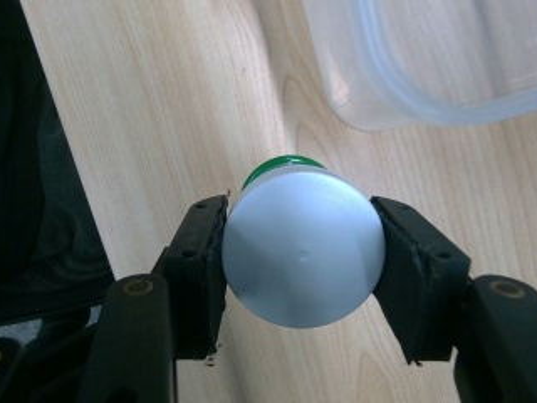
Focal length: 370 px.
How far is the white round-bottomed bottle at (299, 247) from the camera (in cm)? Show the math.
Actual size ≈ 3.8 cm
Edge pixels: (232, 211), (374, 287)
Size in pixels = sqrt((374 - 232)^2 + (287 - 211)^2) = 161 px
Depth = focal length * actual size / size in pixels = 370 * 3.8 / 161 = 8.7 cm
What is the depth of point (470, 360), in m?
0.07
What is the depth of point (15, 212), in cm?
28.7
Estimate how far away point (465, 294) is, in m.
0.07
